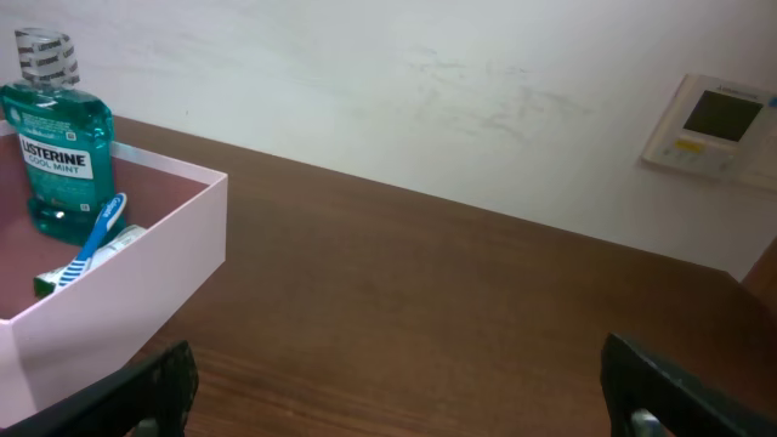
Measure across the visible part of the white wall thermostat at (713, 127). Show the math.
Physical span: about 14.0 cm
Edges: (664, 115), (764, 141)
Span in the image = sqrt((764 - 664)^2 + (141 - 115)^2) = 103 px
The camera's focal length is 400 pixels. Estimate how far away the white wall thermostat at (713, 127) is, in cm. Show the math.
Depth = focal length * physical span / span in the image = 400 * 14.0 / 103 = 54.4 cm
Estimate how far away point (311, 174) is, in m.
0.593
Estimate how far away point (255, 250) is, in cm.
40.1
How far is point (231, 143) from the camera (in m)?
0.627
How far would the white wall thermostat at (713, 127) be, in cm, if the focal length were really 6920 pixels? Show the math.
Depth = focal length * physical span / span in the image = 6920 * 14.0 / 103 = 940.6 cm
